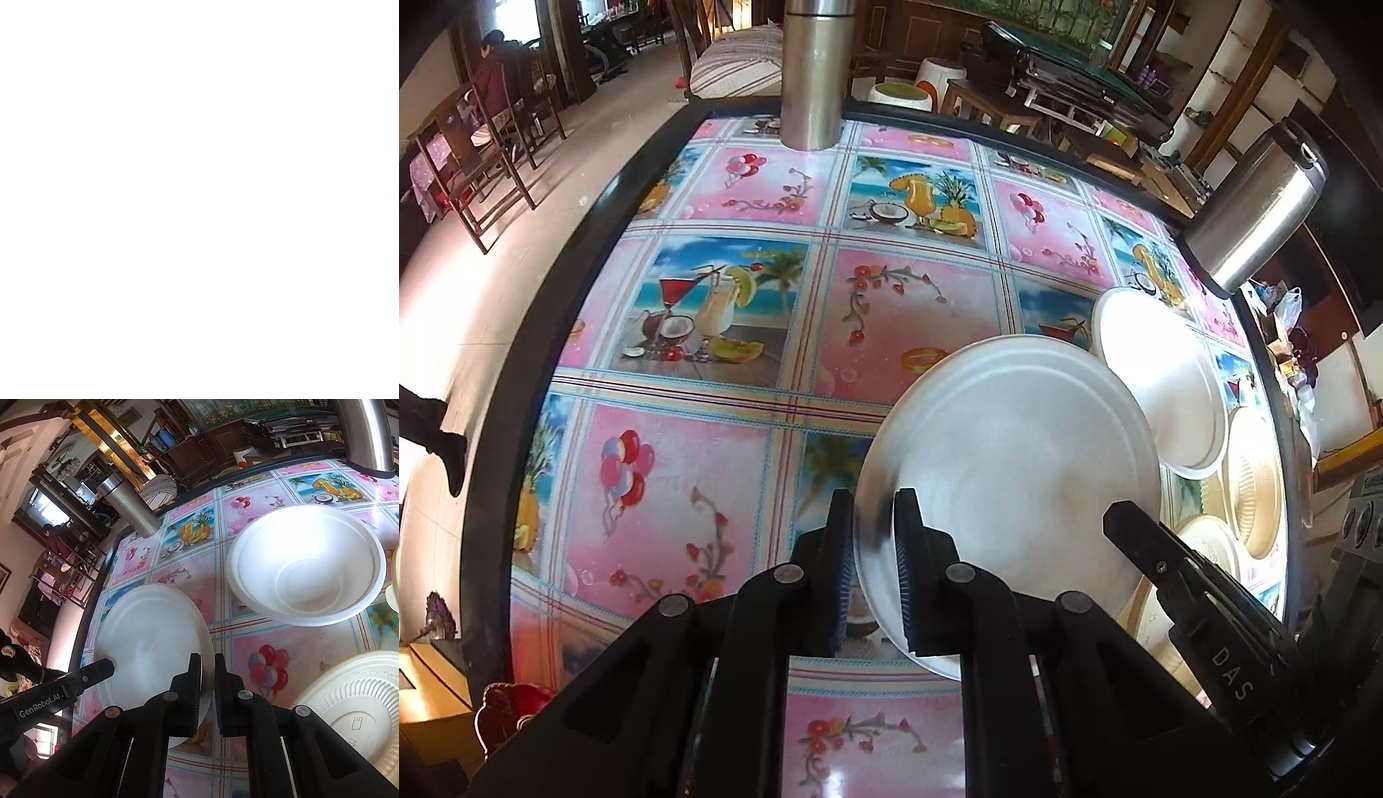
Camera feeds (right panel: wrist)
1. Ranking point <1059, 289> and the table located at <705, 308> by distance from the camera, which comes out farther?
Point <1059, 289>.
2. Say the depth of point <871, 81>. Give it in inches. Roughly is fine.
Approx. 63 inches.
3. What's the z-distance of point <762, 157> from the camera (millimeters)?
Approx. 317 millimeters.
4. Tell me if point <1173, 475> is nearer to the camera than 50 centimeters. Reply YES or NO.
YES.
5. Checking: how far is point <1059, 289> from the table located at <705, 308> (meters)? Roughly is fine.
Approx. 0.29 meters.
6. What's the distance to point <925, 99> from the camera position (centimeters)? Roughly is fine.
Approx. 122 centimeters.
